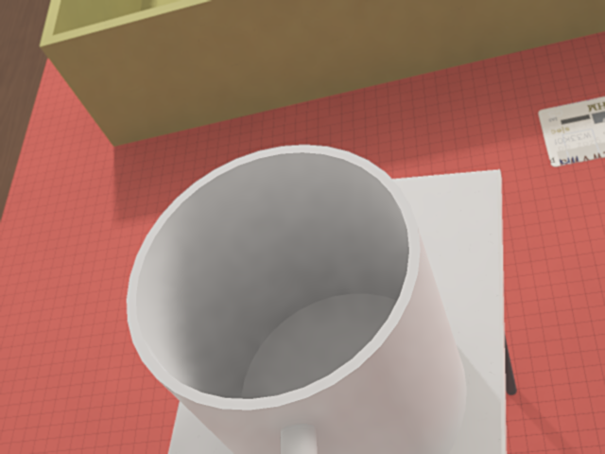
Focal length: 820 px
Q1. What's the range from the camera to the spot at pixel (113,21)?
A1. Roughly 617 mm

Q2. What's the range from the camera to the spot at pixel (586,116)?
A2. Roughly 586 mm

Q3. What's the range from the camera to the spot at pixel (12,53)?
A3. Roughly 2206 mm

